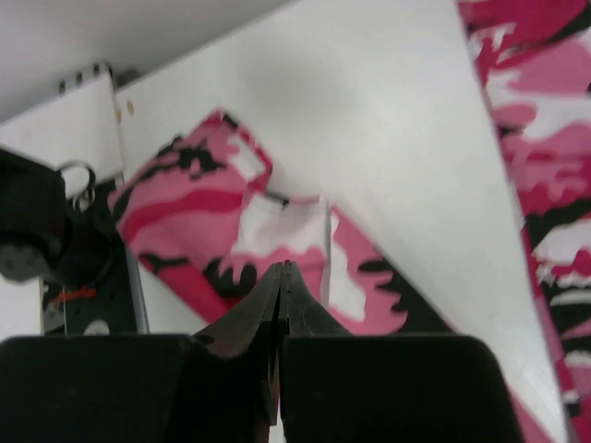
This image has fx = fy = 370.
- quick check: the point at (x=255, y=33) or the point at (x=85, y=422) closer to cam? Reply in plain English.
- Of the point at (x=255, y=33) and the point at (x=85, y=422), the shallower in depth is the point at (x=85, y=422).
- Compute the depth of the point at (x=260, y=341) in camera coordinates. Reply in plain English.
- From where the picture was taken, the point at (x=260, y=341) is about 0.074 meters away.
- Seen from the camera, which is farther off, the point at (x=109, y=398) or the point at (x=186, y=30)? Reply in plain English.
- Between the point at (x=109, y=398) and the point at (x=186, y=30), the one lying at greater depth is the point at (x=186, y=30).
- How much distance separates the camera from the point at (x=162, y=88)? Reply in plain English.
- The scene depth at the point at (x=162, y=88) is 0.487 meters.
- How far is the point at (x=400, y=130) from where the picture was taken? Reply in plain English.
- The photo places the point at (x=400, y=130) at a depth of 0.365 meters.
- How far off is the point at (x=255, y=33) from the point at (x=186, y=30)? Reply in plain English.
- Taking depth into account, the point at (x=186, y=30) and the point at (x=255, y=33) are 0.137 meters apart.
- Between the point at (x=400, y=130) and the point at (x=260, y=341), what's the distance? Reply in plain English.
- The estimated distance from the point at (x=260, y=341) to the point at (x=400, y=130) is 0.333 meters.
